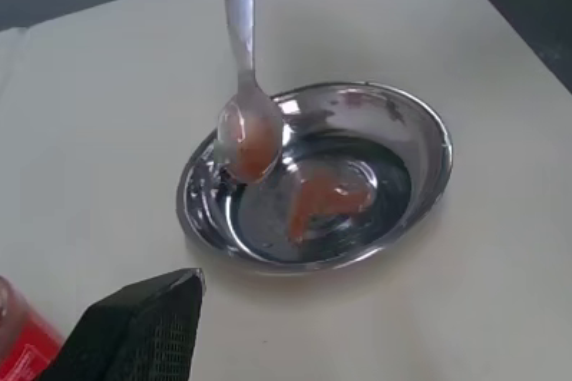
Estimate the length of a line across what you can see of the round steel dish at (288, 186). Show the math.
Actual size: about 13.7 cm
Opposite edges: (179, 220), (449, 138)
Size in pixels = sqrt((449 - 179)^2 + (220 - 138)^2) = 282 px
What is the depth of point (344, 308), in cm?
24.7
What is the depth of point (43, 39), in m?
0.52
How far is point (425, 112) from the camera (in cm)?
29.0
